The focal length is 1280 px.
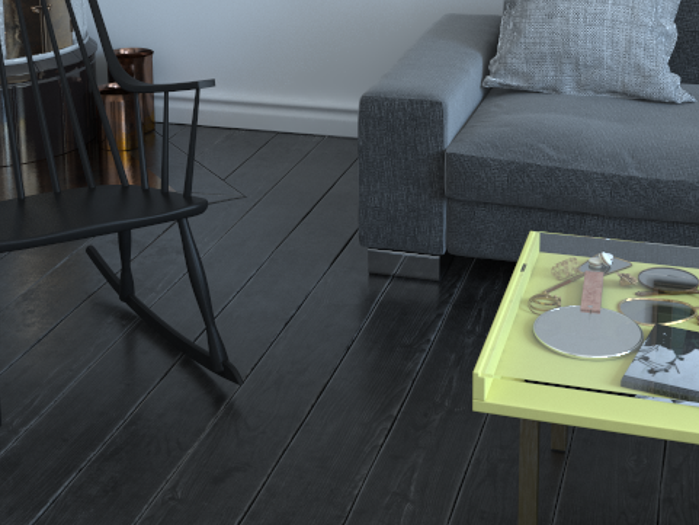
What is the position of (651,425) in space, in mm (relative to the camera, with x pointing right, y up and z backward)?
(435, -227, -1961)

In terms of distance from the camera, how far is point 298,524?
2358 mm

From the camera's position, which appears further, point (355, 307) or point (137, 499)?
point (355, 307)

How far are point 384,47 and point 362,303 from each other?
54.4 inches

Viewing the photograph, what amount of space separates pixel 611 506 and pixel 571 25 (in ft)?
4.73

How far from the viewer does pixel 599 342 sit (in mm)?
11725

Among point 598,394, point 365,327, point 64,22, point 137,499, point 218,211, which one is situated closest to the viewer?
point 598,394

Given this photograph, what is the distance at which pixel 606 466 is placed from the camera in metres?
2.54

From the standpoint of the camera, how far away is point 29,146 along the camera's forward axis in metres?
4.18

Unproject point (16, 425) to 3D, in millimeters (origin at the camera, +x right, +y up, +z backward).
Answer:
(-674, -325, -2663)

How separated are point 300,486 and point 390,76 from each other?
4.03 feet

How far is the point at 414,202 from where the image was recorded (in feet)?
10.6

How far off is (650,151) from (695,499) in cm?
95

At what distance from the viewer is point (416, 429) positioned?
2655mm

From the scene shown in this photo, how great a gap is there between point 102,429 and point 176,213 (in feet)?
1.48

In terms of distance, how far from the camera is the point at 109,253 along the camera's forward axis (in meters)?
3.49

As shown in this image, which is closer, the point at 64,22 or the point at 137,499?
the point at 137,499

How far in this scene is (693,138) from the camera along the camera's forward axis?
10.4 ft

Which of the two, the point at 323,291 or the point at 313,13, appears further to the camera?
the point at 313,13

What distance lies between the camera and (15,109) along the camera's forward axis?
411 cm

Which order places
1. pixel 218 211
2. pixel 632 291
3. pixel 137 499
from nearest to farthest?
pixel 137 499
pixel 218 211
pixel 632 291

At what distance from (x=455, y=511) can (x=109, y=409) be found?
76 cm

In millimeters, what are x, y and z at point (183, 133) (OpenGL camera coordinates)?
(-585, 451, -4510)
